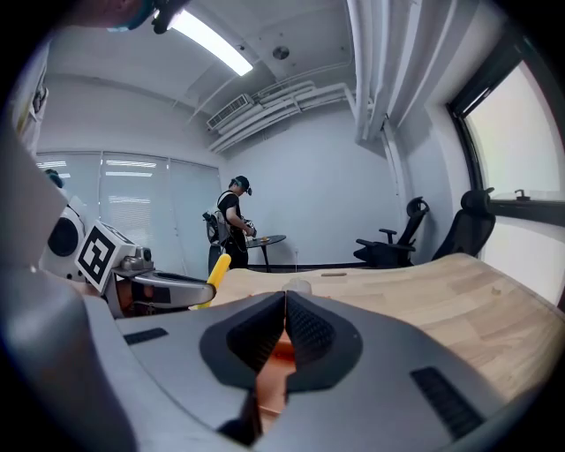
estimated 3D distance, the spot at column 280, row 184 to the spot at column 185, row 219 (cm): 172.1
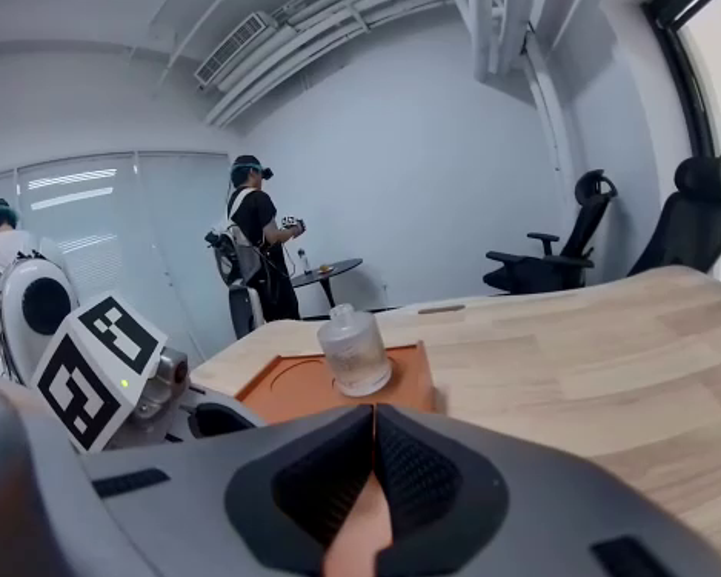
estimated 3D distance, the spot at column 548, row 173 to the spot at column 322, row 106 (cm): 212.5
